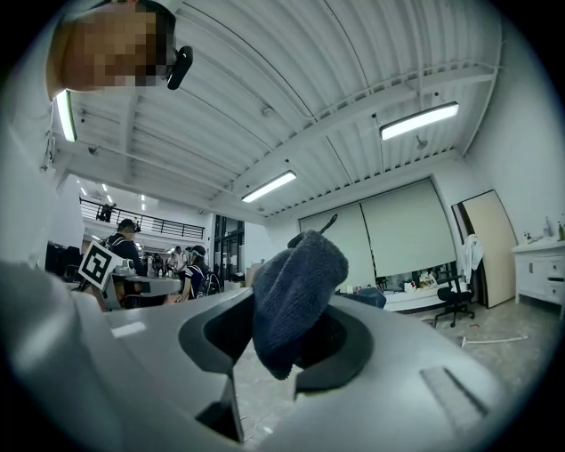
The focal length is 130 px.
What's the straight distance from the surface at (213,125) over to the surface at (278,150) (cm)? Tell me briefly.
That's roughly 95 centimeters.
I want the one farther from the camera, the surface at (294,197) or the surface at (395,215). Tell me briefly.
The surface at (294,197) lies farther out.
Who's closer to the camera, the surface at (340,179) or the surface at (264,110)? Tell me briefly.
The surface at (264,110) is in front.
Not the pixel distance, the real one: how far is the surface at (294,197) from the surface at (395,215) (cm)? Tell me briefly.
Just about 242 centimeters.
